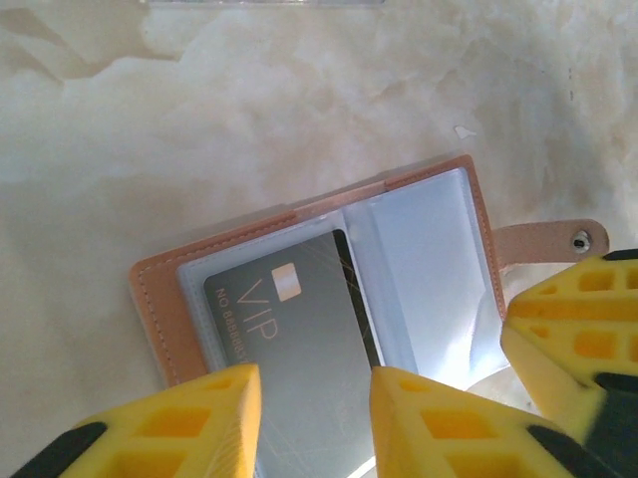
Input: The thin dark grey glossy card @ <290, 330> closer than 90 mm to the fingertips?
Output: Yes
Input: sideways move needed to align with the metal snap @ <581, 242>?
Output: Roughly 119 mm right for the metal snap @ <581, 242>.
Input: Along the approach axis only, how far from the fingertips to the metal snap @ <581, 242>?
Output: Close to 88 mm.
